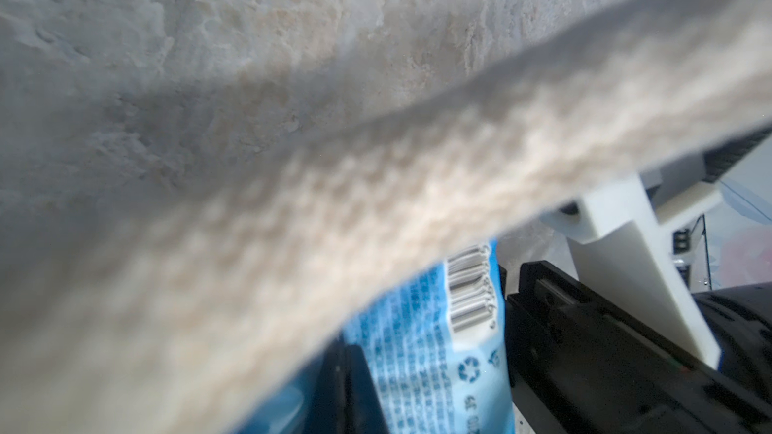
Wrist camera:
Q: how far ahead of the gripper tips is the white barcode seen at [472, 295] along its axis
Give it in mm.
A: 15 mm
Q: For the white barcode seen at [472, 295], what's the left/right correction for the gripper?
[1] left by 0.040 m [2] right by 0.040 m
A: 2
